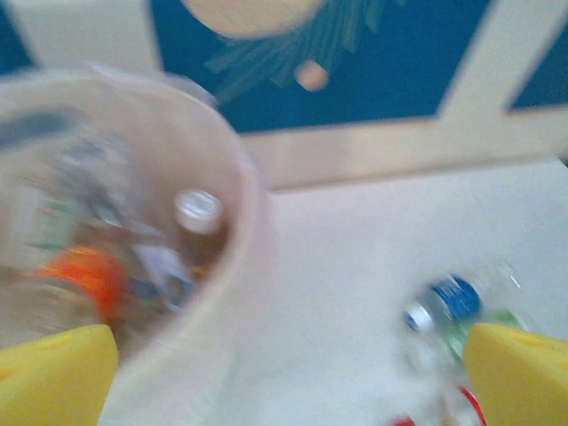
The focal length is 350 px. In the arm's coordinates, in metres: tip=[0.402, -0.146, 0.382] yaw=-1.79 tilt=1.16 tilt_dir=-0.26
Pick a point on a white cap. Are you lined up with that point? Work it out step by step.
White cap: pixel (197, 207)
Where the gripper would land, going straight down: below the picture
Error right in the picture ≈ -0.062 m
Error up in the picture ≈ 0.148 m
Picture right, in the arm's axes = (cos(yaw), sin(yaw)) = (cos(-1.79), sin(-1.79)) = (-0.217, -0.976)
Picture up, in the arm's axes = (-sin(yaw), cos(yaw)) = (0.976, -0.217)
Move = error right × picture right + error up × picture up = -0.062 × (-0.217, -0.976) + 0.148 × (0.976, -0.217) = (0.158, 0.028) m
Goal = tip + move = (0.402, -0.146) + (0.158, 0.028) = (0.560, -0.118) m
Distance to move = √(0.158² + 0.028²) = 0.160 m
Lined up (within 0.02 m)? 0.160 ≥ 0.02, so no
